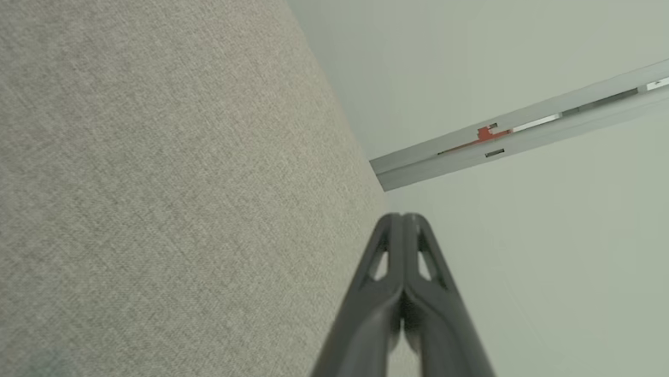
<question>depth of the spot at (650, 197)</question>
<answer>About 690 millimetres</answer>
<question>How much farther from the camera is the spot at (204, 4) than the spot at (103, 24)?</question>
<answer>About 73 millimetres</answer>
<question>Which has the lower depth value, the spot at (472, 219) or the spot at (647, 85)?</question>
<answer>The spot at (647, 85)</answer>
<question>Need the closer of the spot at (406, 273) and the spot at (279, 353) to the camera.</question>
<answer>The spot at (406, 273)</answer>
<question>how far apart the spot at (103, 24) and the spot at (647, 85)</question>
<answer>About 734 millimetres</answer>
<question>How long would a straight line from the spot at (650, 197) to the spot at (279, 353) be?</question>
<answer>About 766 millimetres</answer>
